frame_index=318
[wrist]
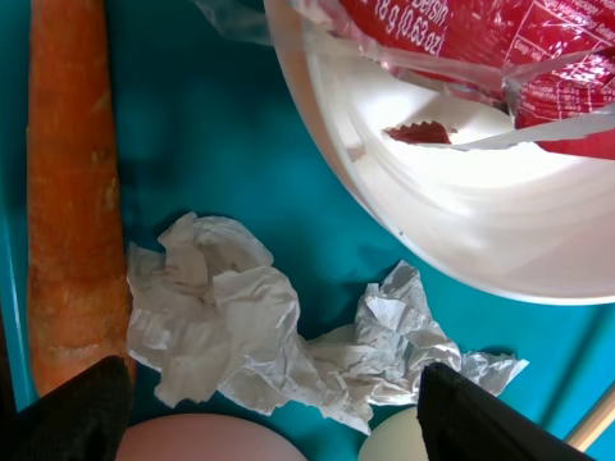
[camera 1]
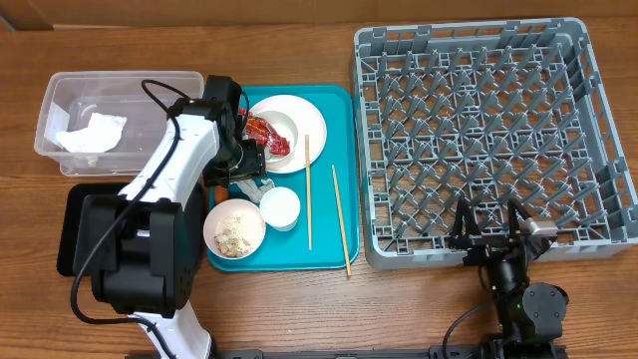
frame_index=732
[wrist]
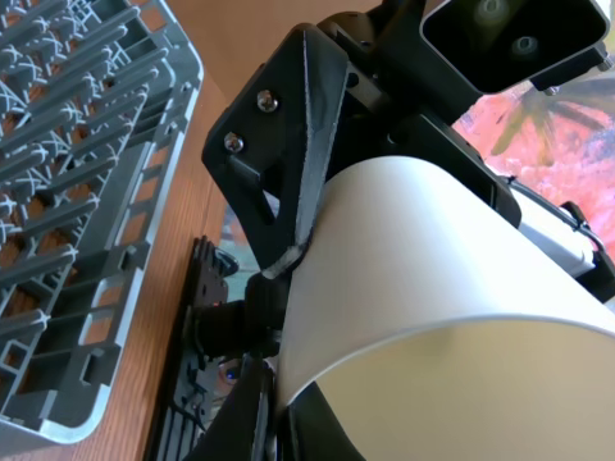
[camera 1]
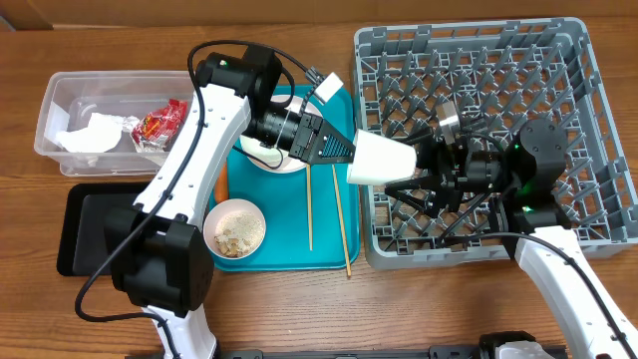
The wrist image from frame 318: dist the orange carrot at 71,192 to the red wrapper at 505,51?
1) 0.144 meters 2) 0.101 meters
2
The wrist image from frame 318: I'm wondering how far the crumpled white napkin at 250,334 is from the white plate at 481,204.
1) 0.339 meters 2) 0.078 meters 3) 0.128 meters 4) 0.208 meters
2
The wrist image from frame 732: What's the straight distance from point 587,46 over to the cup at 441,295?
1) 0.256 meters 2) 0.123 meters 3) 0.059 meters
2
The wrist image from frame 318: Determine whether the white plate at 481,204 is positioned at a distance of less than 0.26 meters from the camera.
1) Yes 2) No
1
